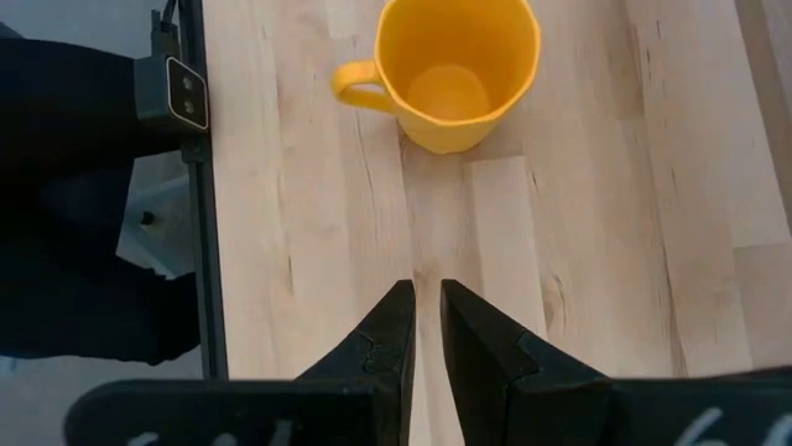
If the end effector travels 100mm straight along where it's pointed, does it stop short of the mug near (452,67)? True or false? True.
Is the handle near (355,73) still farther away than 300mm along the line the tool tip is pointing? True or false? False.
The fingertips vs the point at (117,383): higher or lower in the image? Higher.
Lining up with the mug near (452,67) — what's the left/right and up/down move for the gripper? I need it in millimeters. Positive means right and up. [+34, +62]
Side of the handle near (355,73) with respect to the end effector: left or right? left
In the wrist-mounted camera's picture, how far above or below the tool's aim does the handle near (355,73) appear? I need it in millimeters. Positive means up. +57
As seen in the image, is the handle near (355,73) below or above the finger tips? Above.
